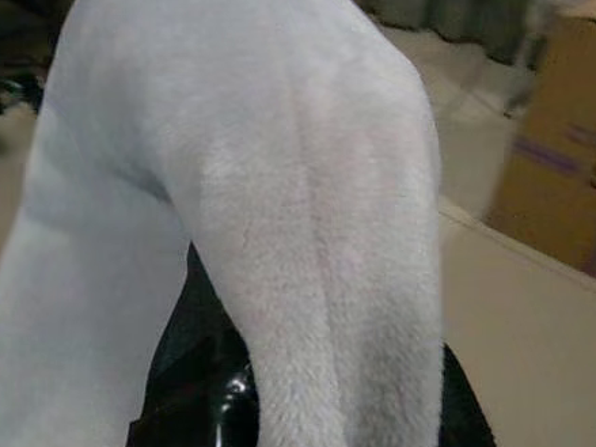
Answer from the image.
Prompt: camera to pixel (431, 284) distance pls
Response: 6.3 cm.

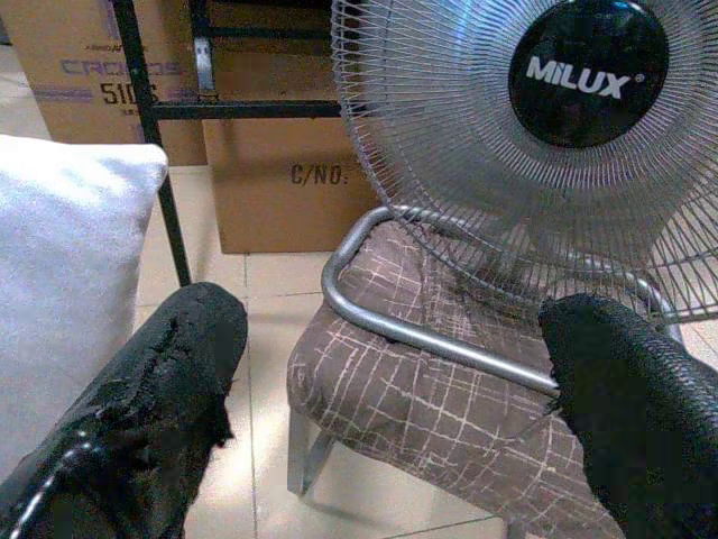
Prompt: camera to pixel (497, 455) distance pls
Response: 43.5 cm.

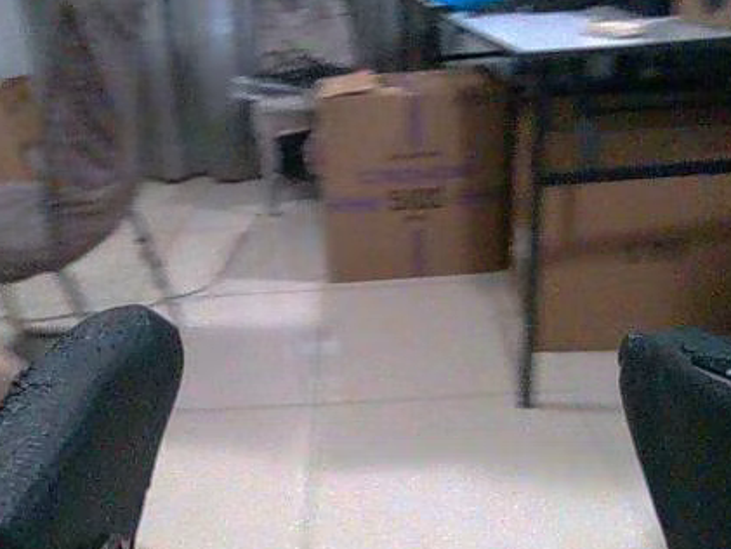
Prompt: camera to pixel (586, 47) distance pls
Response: 112.3 cm.

